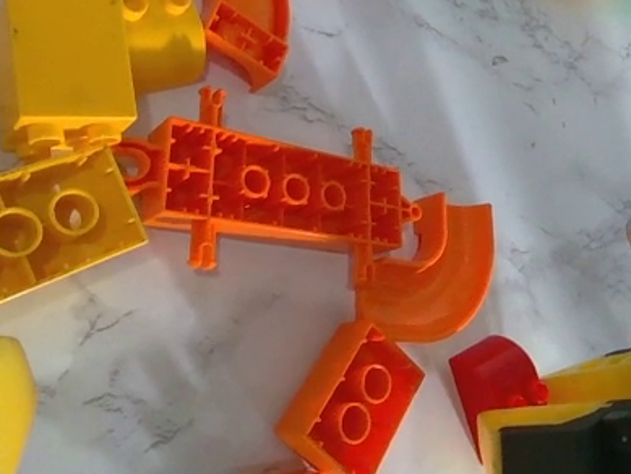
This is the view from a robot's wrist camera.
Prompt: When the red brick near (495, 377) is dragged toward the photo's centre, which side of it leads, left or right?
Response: Left.

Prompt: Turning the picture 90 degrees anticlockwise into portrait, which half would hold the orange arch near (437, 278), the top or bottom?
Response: Top.

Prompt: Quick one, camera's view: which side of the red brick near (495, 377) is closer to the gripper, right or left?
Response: Left.

